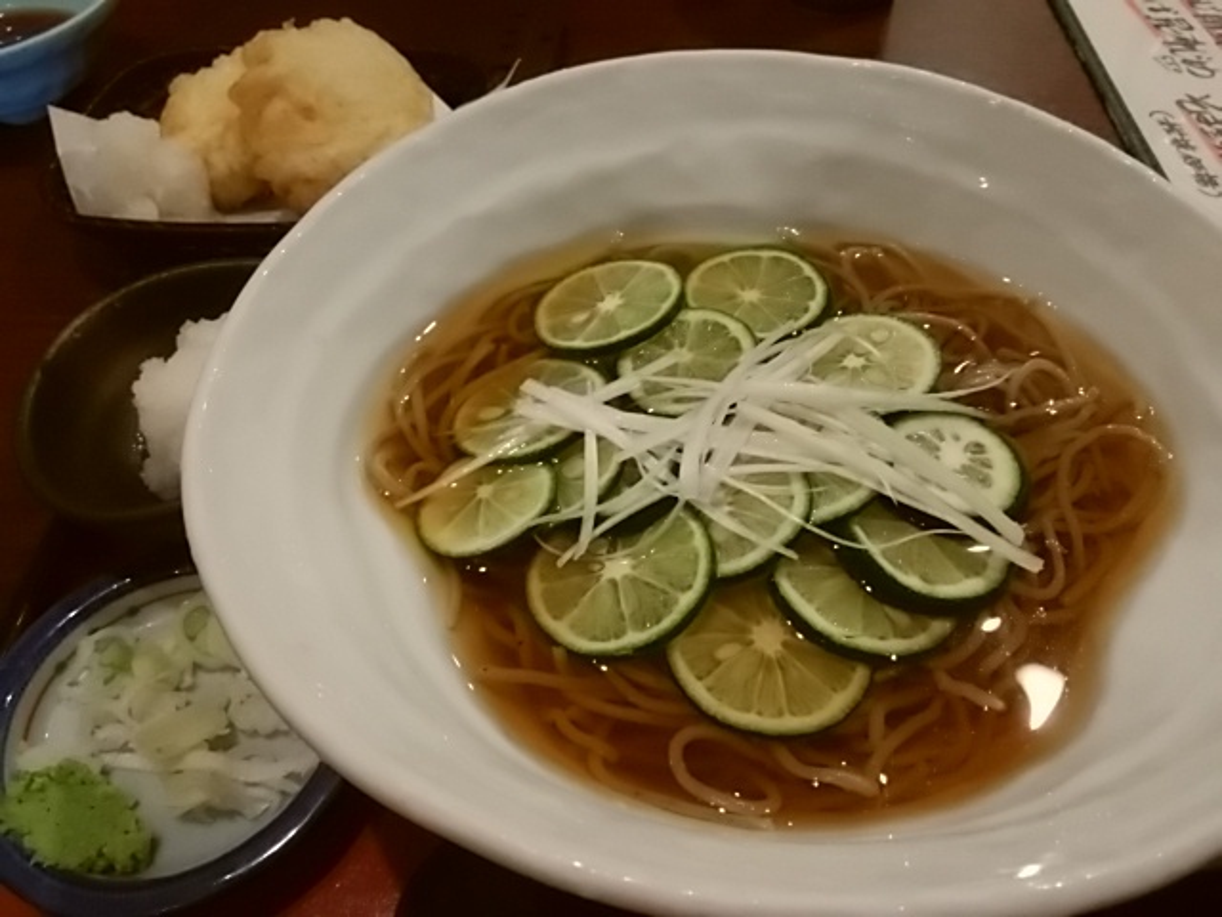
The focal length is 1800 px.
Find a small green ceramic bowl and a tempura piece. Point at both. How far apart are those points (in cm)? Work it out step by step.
Small green ceramic bowl: at (100, 396), depth ≈ 44.5 cm
Tempura piece: at (323, 104), depth ≈ 47.7 cm
Difference in the image plane ≈ 9.3 cm
Depth difference = 47.7 − 44.5 = 3.2 cm
Distance = √(difference in the image plane² + depth difference²) = √(9.3² + 3.2²) = 9.8 cm
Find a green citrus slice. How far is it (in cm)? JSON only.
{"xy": [762, 669], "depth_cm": 34.3}
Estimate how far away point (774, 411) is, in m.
0.371
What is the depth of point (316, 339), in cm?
35.7
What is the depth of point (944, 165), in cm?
39.6
